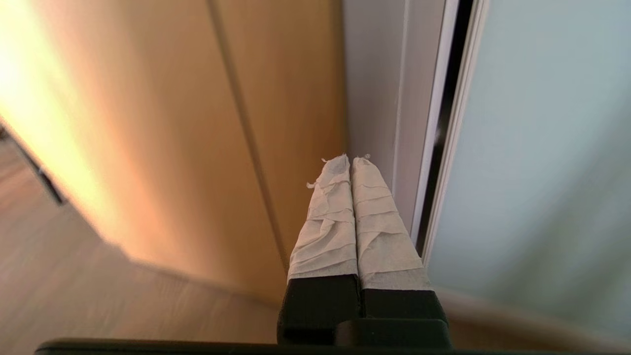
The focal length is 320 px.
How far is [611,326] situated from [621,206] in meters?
0.354

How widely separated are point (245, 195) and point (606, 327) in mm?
841

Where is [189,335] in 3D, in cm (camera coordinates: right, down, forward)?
(-35.8, 43.5, 90.1)

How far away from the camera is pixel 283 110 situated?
44.9 cm

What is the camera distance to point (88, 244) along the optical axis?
1213 mm

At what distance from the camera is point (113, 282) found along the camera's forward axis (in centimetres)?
106.9

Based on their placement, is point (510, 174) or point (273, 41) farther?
point (510, 174)

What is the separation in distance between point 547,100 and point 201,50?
505 millimetres

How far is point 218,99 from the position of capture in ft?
1.571

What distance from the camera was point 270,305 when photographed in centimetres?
94.8

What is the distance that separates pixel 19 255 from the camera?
3.919ft

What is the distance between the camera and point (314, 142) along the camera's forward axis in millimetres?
467

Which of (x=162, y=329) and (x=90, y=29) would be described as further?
(x=162, y=329)

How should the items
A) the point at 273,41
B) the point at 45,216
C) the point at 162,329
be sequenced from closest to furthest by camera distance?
1. the point at 273,41
2. the point at 162,329
3. the point at 45,216

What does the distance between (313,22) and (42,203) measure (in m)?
1.647

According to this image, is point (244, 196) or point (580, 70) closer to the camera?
point (580, 70)

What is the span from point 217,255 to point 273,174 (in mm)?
400

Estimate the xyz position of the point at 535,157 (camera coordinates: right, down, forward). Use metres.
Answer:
(0.368, -0.041, 0.532)

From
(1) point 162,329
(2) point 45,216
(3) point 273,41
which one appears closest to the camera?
(3) point 273,41

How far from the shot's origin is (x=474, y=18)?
0.444m

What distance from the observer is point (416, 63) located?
0.472m

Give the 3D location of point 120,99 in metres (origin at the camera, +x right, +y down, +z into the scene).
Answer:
(-0.348, -0.145, 0.565)

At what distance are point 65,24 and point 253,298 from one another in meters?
0.789
